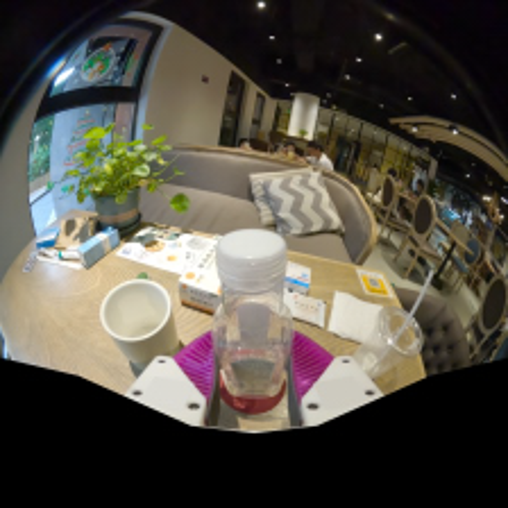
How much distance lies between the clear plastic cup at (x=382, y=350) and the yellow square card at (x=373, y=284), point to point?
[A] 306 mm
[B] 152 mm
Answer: A
